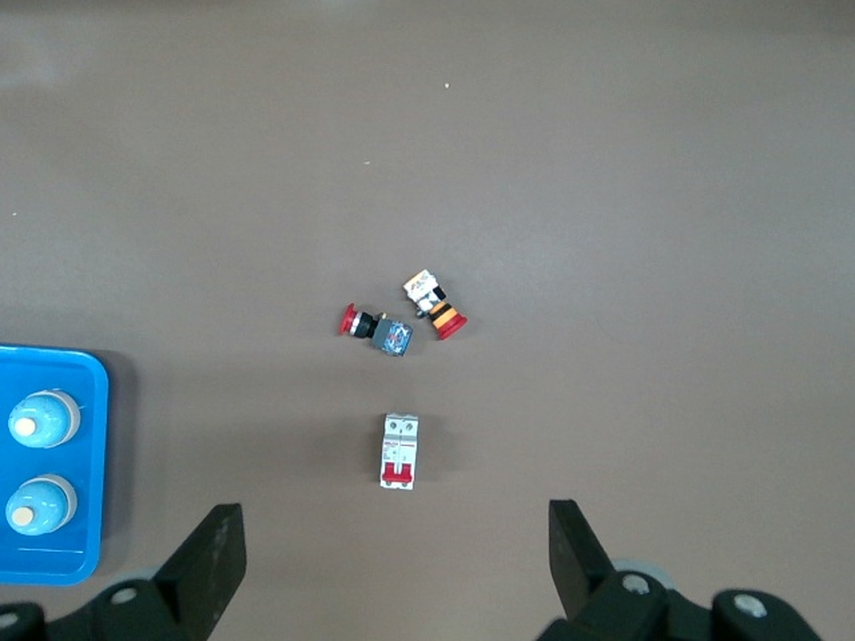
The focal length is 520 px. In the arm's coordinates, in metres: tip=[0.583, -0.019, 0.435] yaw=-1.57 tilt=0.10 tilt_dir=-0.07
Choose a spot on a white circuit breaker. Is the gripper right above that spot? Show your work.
White circuit breaker: at (402, 426)
Going straight down, the gripper lands at: (415, 365)
Gap right in the image ≈ -0.015 m
Gap up in the image ≈ -0.062 m
Image right, in the arm's axes = (cos(yaw), sin(yaw)) = (cos(-1.57), sin(-1.57)) = (0.001, -1.000)
Image up, in the arm's axes = (-sin(yaw), cos(yaw)) = (1.000, 0.001)
Move = gap right × image right + gap up × image up = -0.015 × (0.001, -1.000) + (-0.062) × (1.000, 0.001) = (-0.062, 0.015) m
Goal = tip + move = (0.583, -0.019) + (-0.062, 0.015) = (0.521, -0.004) m
Length of the move = √((-0.062)² + 0.015²) = 0.064 m
Lined up (within 0.02 m)? 0.064 ≥ 0.02, so no
